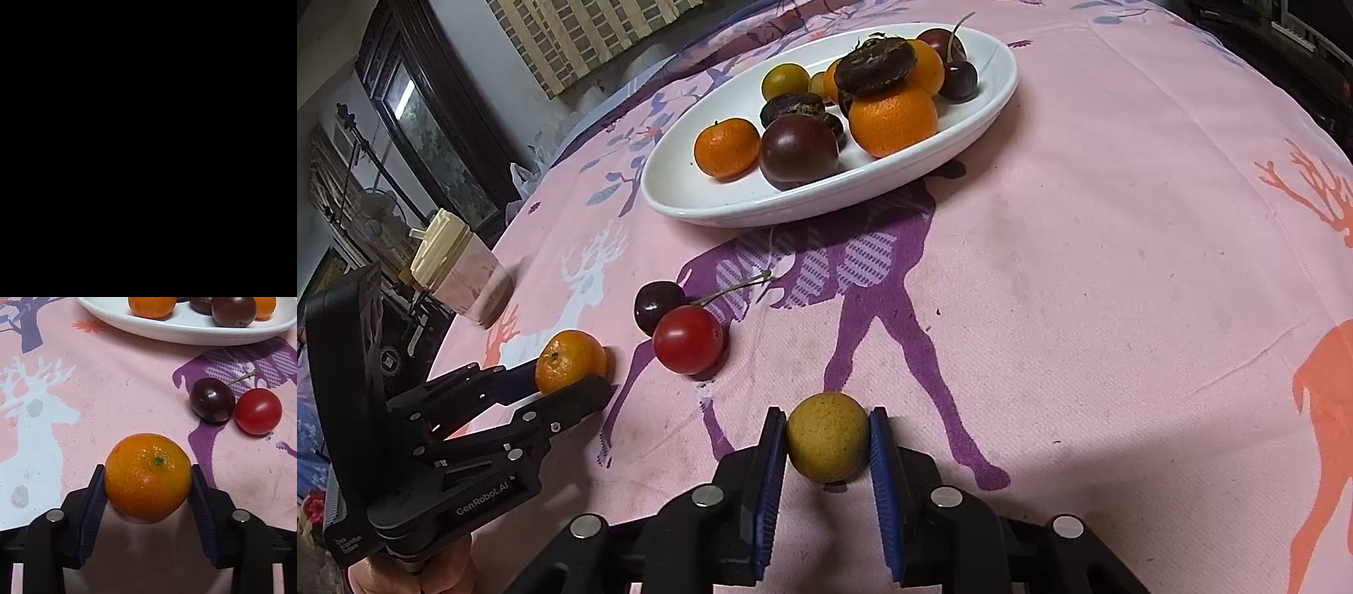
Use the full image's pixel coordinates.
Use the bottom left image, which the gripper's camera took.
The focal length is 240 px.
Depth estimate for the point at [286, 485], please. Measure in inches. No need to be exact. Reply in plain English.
In camera coordinates, the point at [286, 485] has a depth of 5 in.
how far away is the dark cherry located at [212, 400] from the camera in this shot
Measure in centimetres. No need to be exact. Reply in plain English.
Relative to the camera, the dark cherry located at [212, 400] sits at a depth of 13 cm.
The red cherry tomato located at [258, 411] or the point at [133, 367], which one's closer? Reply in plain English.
Of the two, the point at [133, 367] and the red cherry tomato located at [258, 411], the one nearest the camera is the red cherry tomato located at [258, 411].
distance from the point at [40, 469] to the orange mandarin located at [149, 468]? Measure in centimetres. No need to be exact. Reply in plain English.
The estimated distance from the orange mandarin located at [149, 468] to the point at [40, 469] is 7 cm.
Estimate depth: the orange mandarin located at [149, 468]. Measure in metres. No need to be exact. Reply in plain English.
The orange mandarin located at [149, 468] is at a depth of 0.10 m.
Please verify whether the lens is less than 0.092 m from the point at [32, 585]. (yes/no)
yes
